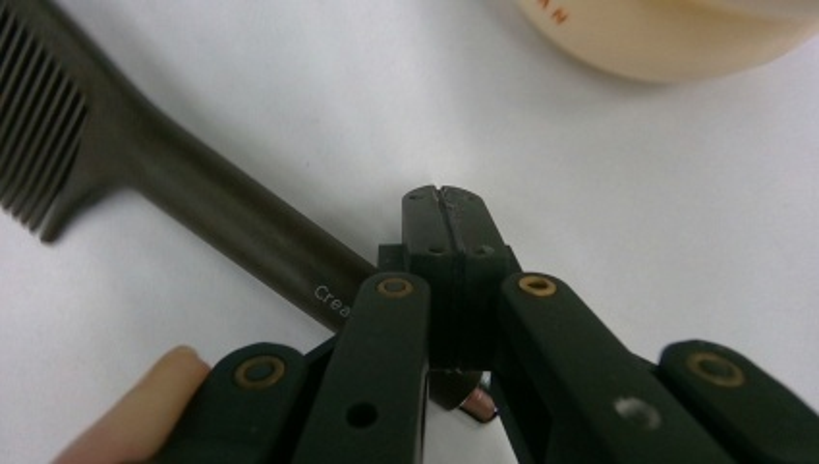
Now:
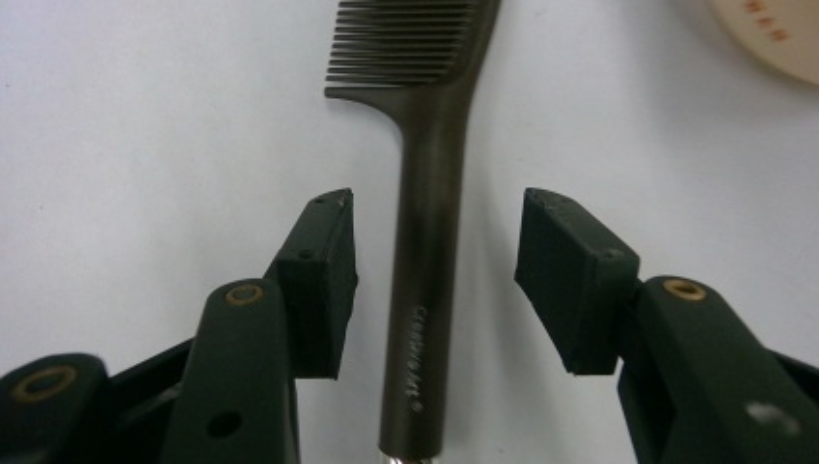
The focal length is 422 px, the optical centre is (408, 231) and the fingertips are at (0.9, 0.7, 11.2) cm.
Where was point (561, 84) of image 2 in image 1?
[351, 73]
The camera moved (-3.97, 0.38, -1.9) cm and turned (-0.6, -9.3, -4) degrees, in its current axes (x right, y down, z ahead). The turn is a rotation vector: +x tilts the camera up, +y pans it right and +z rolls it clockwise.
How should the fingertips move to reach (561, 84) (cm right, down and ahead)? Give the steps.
Same point in image 1: (351, 73)
Lens distortion: small
Corrected for the turn = (351, 73) rotated by (0.6, 9.3, 4) degrees = (431, 68)
Parallax in x = 431 - 561 = -130 px
Pixels from centre = 431 - 408 = 23 px
Depth = (focal length · move right - pixels from centre · move ahead) / parallax = (422 · (-3.97) - 23 · (-1.9)) / (-130) = (-1675.34 - (-43.7)) / (-130) = -1631.64 / (-130) = 12.6 cm
Right of the camera = (x - centre x) · depth / focal length = (561 - 408) · 12.6 / 422 = 4.6 cm
Down from the camera = (y - centre y) · depth / focal length = (84 - 231) · 12.6 / 422 = -4.4 cm
Offset = (right, down, depth) - fingertips = (4.6, -4.4, 12.6) - (0.9, 0.7, 11.2) = (3.7, -5.1, 1.4) cm
If I closed now, would that point be between the fingertips? no
